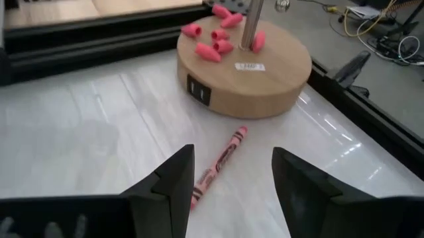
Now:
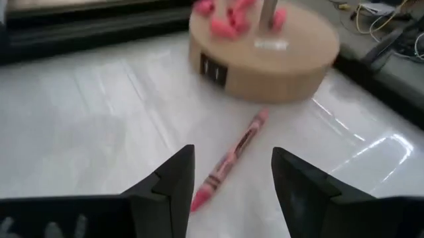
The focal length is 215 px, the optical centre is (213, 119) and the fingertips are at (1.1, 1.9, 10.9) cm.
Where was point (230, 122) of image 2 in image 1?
[214, 137]
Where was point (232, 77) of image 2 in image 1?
[215, 98]
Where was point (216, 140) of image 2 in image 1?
[201, 154]
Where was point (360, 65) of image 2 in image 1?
[333, 82]
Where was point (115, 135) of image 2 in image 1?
[109, 141]
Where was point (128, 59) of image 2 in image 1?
[121, 76]
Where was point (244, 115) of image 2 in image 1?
[226, 130]
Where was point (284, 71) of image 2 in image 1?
[262, 91]
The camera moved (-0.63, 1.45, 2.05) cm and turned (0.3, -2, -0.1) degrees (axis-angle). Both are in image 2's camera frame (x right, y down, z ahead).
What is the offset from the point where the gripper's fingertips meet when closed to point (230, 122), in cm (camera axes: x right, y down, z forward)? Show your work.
Same point in image 1: (214, 137)
Lens distortion: small
Corrected for the turn = (214, 137) rotated by (-0.3, 2, 0.1) degrees = (221, 138)
Shift in y = 138 - 122 = 16 px
Pixels from centre = 138 - 119 = 19 px
Depth = (focal length · move down - pixels from centre · move ahead) / shift = (215 · 1.45 - 19 · 2.05) / 16 = (311.75 - 38.95) / 16 = 272.8 / 16 = 17.1 cm
Right of the camera = (x - centre x) · depth / focal length = (230 - 213) · 17.1 / 215 = 1.4 cm
Down from the camera = (y - centre y) · depth / focal length = (122 - 119) · 17.1 / 215 = 0.2 cm
From the fingertips = (right, down, depth) - fingertips = (1.4, 0.2, 17.1) - (1.1, 1.9, 10.9) = (0.3, -1.7, 6.2) cm
Would closing now pinch that exact spot? no
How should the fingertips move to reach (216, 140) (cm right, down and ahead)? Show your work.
Same point in image 1: (201, 154)
Lens distortion: small
Corrected for the turn = (201, 154) rotated by (-0.3, 2, 0.1) degrees = (208, 155)
Shift in y = 155 - 140 = 15 px
Pixels from centre = 155 - 119 = 36 px
Depth = (focal length · move down - pixels from centre · move ahead) / shift = (215 · 1.45 - 36 · 2.05) / 15 = (311.75 - 73.8) / 15 = 237.95 / 15 = 15.9 cm
Right of the camera = (x - centre x) · depth / focal length = (216 - 213) · 15.9 / 215 = 0.2 cm
Down from the camera = (y - centre y) · depth / focal length = (140 - 119) · 15.9 / 215 = 1.6 cm
From the fingertips = (right, down, depth) - fingertips = (0.2, 1.6, 15.9) - (1.1, 1.9, 10.9) = (-0.9, -0.3, 5.0) cm
Would closing now pinch that exact spot? no
